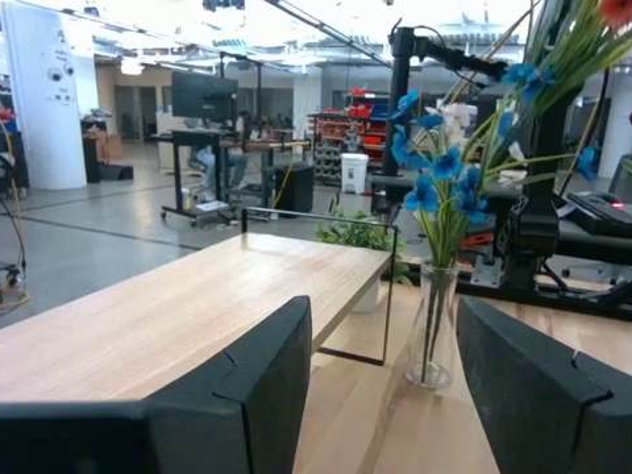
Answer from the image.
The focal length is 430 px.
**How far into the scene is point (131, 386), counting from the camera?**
243 millimetres

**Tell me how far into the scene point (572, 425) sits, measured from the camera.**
58 millimetres

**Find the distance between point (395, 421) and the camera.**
420 millimetres

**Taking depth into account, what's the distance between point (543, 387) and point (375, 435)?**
377 millimetres

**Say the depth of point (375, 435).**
403 millimetres

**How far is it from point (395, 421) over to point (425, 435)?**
33 millimetres

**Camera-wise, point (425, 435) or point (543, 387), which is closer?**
Point (543, 387)

